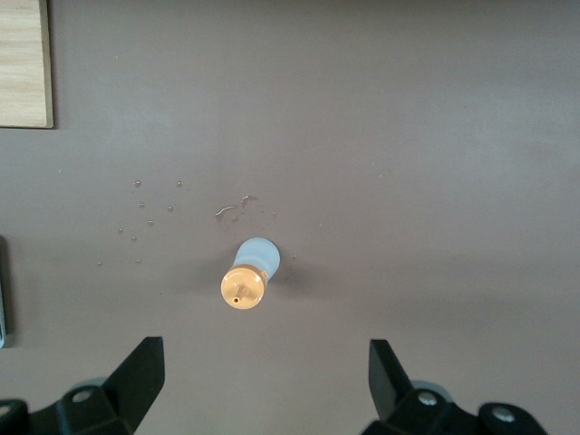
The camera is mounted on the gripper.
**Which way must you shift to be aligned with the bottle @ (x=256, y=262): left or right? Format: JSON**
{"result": "left"}

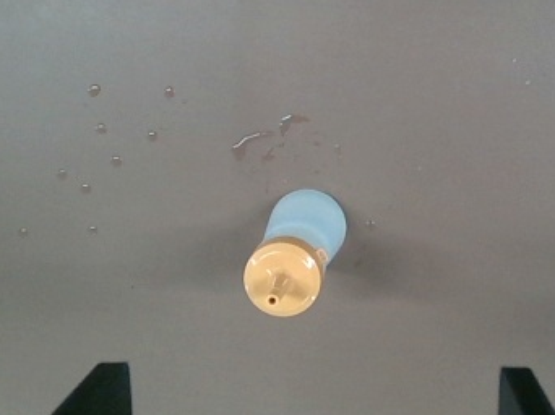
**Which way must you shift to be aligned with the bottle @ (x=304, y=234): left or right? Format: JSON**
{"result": "left"}

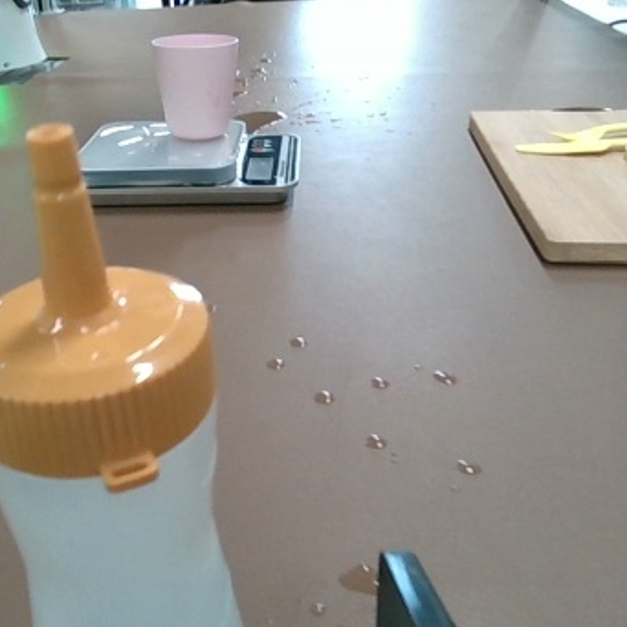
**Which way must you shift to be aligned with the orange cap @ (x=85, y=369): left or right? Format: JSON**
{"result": "left"}

